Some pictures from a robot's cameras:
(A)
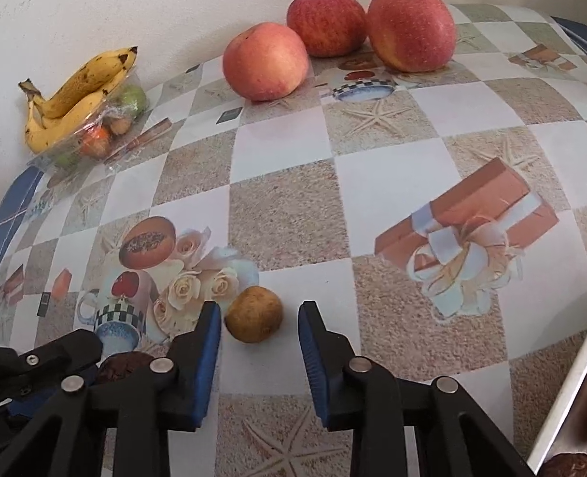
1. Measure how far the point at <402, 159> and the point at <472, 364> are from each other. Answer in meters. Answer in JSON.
{"result_m": 0.110}
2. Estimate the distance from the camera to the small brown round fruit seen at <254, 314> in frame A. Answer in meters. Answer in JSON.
{"result_m": 0.120}
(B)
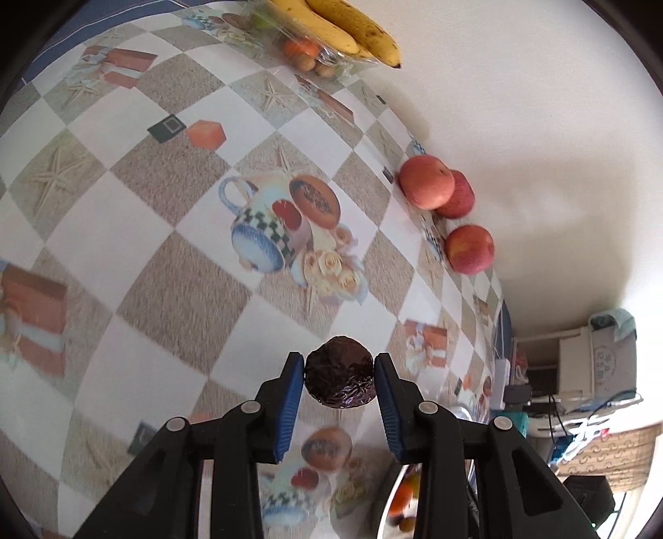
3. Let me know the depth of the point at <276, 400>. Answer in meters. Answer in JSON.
{"result_m": 0.083}
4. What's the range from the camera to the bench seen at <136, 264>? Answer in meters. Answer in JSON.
{"result_m": 0.109}
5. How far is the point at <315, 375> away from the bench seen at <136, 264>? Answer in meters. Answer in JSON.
{"result_m": 0.116}
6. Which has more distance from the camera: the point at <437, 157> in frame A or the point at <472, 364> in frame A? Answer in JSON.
{"result": "point at <437, 157> in frame A"}
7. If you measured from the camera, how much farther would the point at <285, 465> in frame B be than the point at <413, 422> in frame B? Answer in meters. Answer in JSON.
{"result_m": 0.073}
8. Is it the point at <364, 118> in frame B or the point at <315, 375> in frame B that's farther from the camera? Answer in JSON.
{"result": "point at <364, 118> in frame B"}
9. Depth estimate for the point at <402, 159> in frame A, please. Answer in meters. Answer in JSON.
{"result_m": 0.153}
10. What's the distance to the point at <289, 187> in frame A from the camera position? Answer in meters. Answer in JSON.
{"result_m": 0.168}
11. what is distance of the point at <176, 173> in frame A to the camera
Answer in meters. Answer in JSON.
{"result_m": 0.210}
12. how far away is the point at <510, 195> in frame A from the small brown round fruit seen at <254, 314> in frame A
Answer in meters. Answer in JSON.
{"result_m": 0.141}
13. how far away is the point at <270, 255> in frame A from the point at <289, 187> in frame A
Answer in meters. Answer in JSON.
{"result_m": 0.042}
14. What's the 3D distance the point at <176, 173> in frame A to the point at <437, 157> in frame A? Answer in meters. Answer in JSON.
{"result_m": 0.180}
